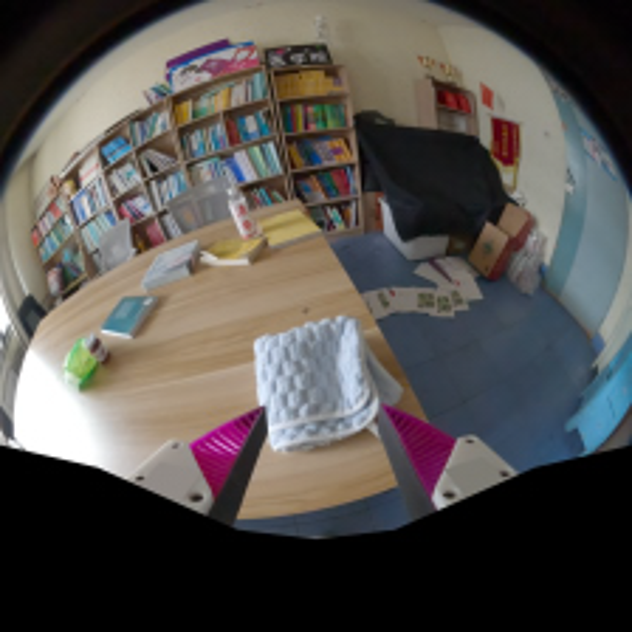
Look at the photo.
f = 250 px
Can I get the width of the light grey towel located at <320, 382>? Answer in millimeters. 193 millimeters.
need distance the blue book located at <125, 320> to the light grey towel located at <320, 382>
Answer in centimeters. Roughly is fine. 69 centimeters.
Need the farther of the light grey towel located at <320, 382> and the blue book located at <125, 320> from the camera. The blue book.
